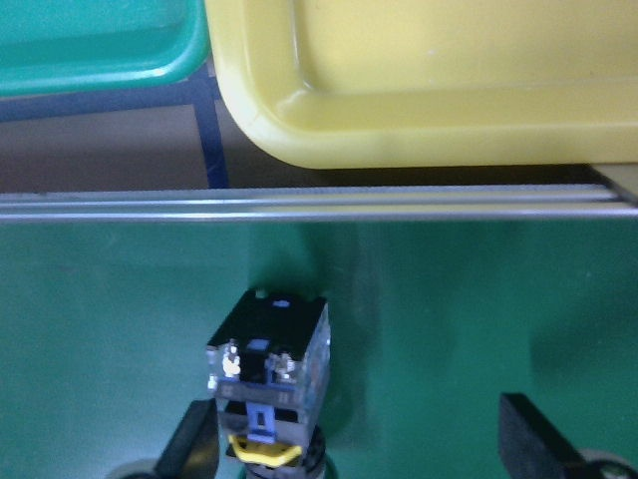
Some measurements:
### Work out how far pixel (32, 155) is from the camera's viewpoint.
Looks like 23.3 cm.

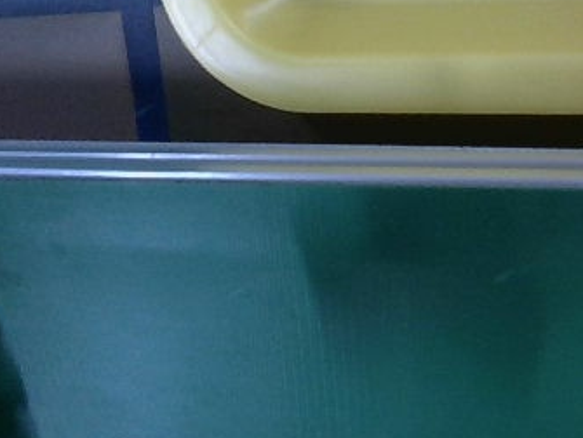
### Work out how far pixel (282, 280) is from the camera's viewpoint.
Looks like 16.9 cm.

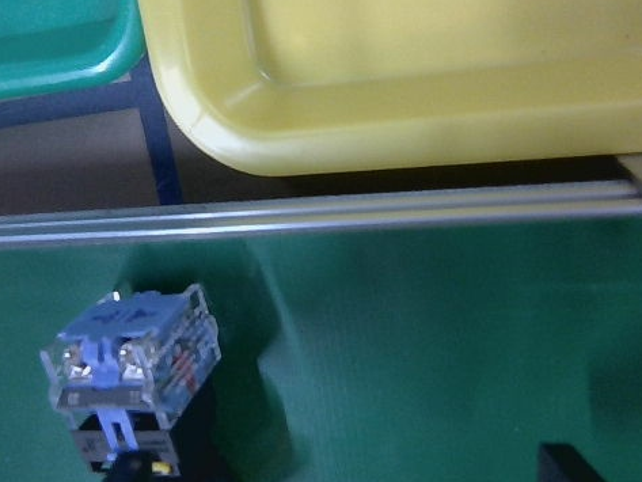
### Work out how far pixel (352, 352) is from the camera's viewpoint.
Looks like 16.3 cm.

